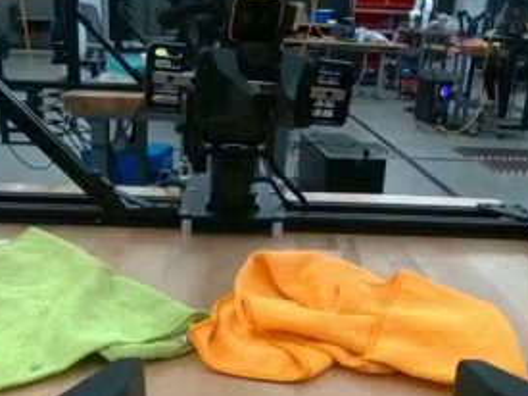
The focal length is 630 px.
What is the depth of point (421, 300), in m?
0.513
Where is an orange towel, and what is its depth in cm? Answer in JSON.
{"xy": [313, 314], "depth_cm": 48.7}
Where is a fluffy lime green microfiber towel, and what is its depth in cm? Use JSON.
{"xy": [24, 295], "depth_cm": 53.0}
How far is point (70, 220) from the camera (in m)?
0.748
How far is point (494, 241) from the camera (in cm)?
74.4
